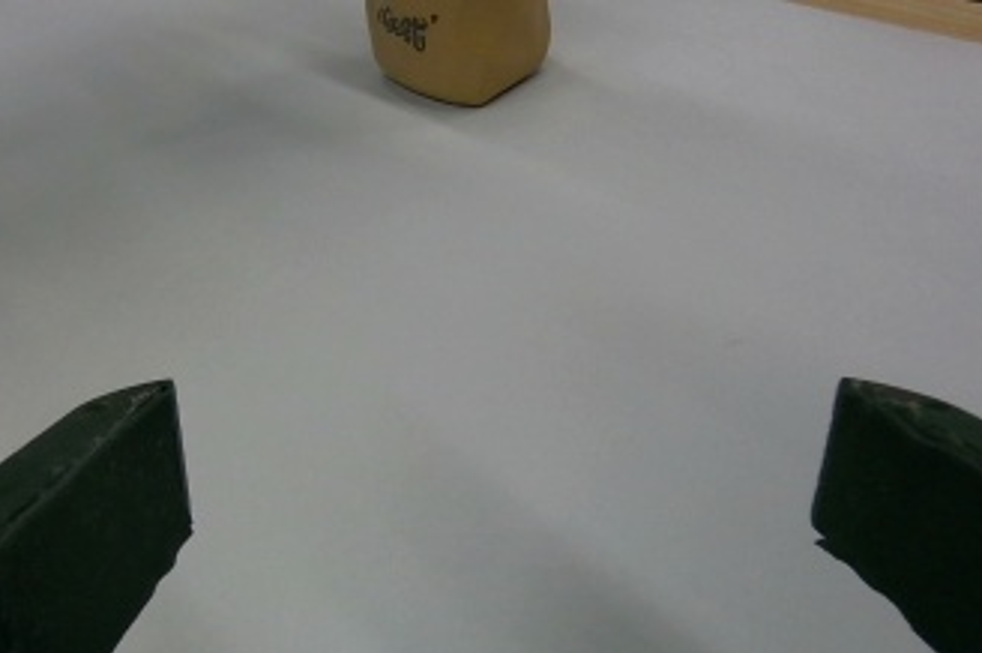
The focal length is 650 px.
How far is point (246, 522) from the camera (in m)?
0.164
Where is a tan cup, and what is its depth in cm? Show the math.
Pixel: (459, 49)
Opposite edges: (375, 52), (546, 52)
Apparent size = 546 - 375 = 171 px
Physical size ≈ 7.7 cm
Distance = focal length * physical size / apparent size = 650 * 7.7 / 171 = 29.3 cm
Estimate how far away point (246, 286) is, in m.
0.224
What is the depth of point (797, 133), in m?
0.251
